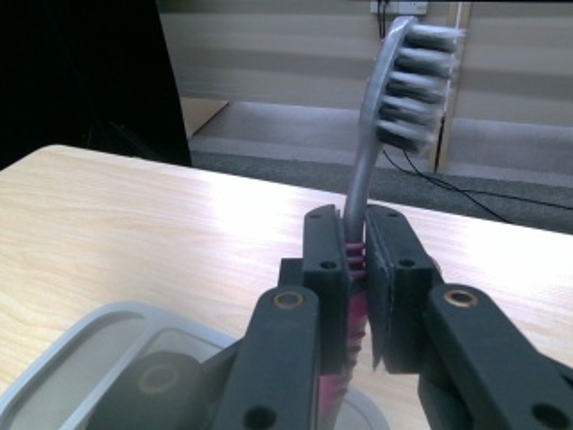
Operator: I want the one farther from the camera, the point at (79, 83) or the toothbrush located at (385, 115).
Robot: The point at (79, 83).
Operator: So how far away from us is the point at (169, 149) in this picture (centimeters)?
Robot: 157.7cm.
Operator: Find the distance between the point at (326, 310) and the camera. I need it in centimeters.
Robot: 8.1cm.
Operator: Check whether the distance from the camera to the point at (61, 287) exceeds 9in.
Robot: Yes.
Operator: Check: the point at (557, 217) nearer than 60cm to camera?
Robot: No.
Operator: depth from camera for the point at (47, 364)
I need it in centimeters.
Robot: 17.7cm.
